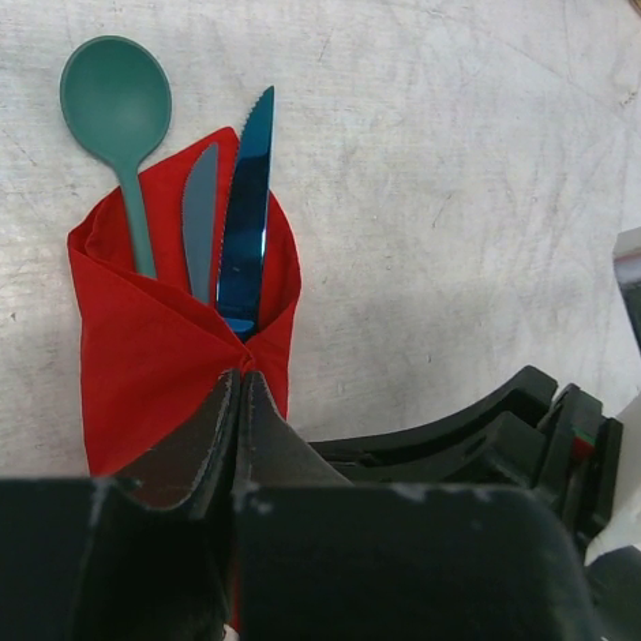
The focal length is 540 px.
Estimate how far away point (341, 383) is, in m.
0.25
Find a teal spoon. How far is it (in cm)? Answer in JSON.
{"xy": [113, 82], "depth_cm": 20.6}
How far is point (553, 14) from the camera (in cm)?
31.1
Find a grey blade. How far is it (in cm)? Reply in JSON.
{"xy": [199, 198], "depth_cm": 22.2}
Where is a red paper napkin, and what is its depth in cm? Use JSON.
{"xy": [156, 347], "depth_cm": 18.5}
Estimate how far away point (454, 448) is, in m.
0.14
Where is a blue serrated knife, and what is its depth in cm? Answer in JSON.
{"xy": [237, 289], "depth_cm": 22.9}
